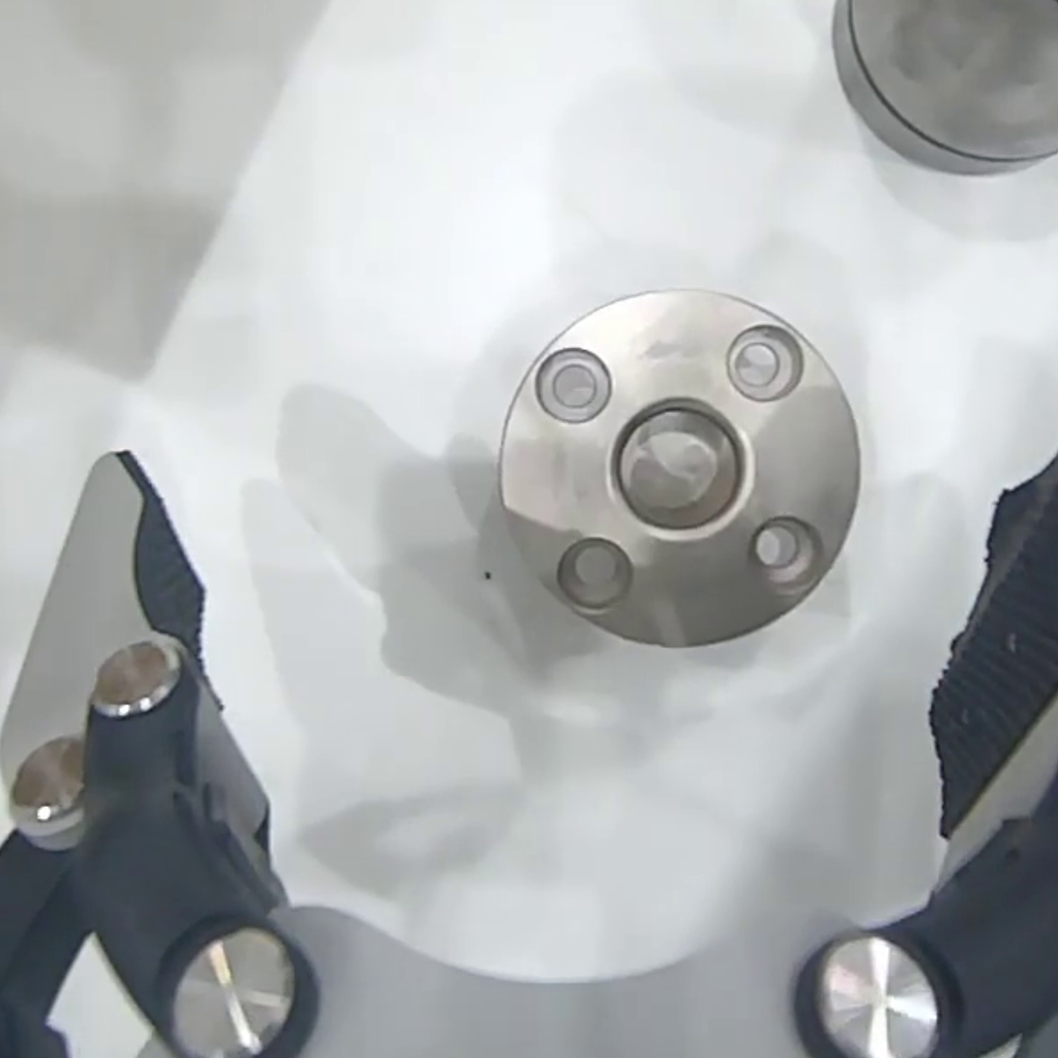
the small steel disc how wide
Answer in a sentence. The width across the small steel disc works out to 5.5 cm.
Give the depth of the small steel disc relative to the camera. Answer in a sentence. Seen from the camera, the small steel disc lies at a depth of 13.1 cm.
